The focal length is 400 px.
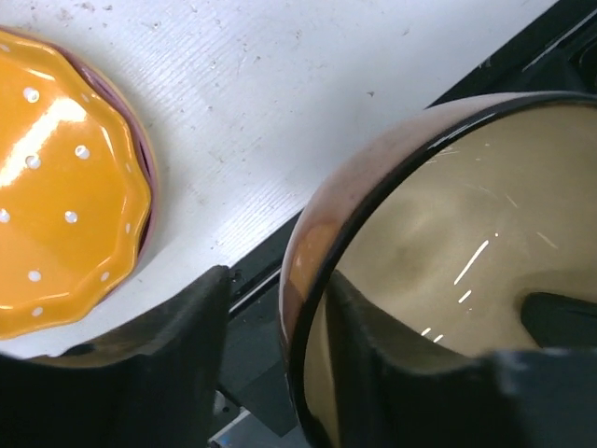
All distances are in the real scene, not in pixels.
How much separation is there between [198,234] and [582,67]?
0.340 metres

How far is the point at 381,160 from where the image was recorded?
0.097 m

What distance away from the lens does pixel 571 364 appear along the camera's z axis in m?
0.033

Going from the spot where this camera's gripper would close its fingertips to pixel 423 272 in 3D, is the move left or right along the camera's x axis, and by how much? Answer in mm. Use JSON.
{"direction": "right", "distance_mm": 61}

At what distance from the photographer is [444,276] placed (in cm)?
17.2

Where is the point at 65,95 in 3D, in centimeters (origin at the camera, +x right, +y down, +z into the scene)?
(-14.2, -7.8, 24.2)

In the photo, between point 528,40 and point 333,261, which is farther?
point 528,40

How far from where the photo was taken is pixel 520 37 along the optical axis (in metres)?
0.320

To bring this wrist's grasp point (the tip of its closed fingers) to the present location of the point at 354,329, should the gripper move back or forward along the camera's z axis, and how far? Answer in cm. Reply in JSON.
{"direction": "back", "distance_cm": 6.1}

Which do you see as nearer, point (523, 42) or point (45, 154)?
point (45, 154)

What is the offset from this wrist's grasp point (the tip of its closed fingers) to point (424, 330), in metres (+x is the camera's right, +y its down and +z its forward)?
(0.062, 0.027, 0.024)

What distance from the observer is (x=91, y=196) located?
263 millimetres

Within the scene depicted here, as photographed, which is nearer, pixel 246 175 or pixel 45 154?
pixel 45 154

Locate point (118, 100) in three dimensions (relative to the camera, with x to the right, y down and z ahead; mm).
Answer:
(-115, -79, 256)

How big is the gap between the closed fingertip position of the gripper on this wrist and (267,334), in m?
0.232

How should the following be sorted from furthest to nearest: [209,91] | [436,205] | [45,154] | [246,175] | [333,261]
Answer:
[246,175], [209,91], [45,154], [436,205], [333,261]

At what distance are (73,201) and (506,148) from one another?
252 mm

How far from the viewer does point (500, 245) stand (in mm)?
163

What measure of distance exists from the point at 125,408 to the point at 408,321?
139 mm

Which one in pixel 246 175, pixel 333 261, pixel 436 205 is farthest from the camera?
pixel 246 175

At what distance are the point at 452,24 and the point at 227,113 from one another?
184 millimetres

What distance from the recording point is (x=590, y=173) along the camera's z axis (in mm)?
129

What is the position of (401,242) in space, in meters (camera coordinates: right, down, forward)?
(0.041, 0.007, 0.162)

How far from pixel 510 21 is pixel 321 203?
0.299 m

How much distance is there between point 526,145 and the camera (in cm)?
12.9

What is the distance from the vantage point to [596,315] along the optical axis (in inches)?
5.51

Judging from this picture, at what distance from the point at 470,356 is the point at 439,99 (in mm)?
223
